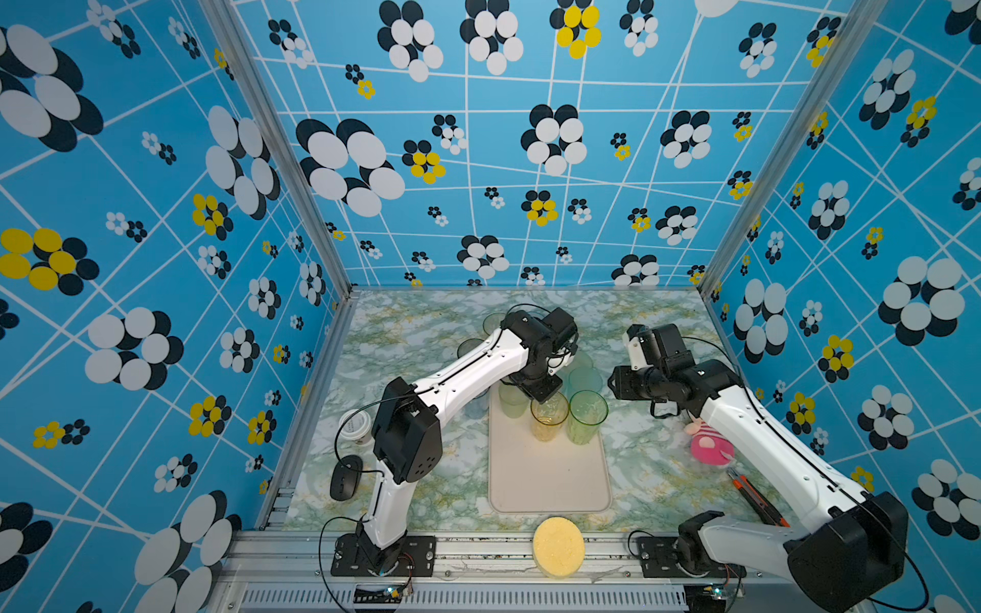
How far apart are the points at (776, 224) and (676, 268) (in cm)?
30.4
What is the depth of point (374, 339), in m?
1.103
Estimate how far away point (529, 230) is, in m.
1.111
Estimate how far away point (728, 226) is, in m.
1.083
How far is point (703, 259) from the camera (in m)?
1.175
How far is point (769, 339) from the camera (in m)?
0.985
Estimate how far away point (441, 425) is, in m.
0.514
